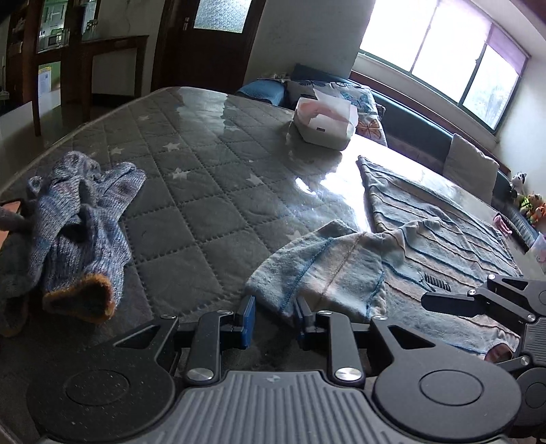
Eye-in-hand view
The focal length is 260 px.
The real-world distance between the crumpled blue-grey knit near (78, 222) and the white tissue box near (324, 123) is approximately 39.3 cm.
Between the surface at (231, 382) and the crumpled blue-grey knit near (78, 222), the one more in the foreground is the surface at (231, 382).
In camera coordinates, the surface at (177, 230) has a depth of 20.7 cm.
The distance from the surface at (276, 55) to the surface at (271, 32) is 20.1 cm.
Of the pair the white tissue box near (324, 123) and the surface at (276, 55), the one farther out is the surface at (276, 55).
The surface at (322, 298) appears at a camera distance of 17.7 cm.
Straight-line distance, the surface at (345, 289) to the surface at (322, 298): 3.0 cm.
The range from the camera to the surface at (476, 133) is 202.8 cm.
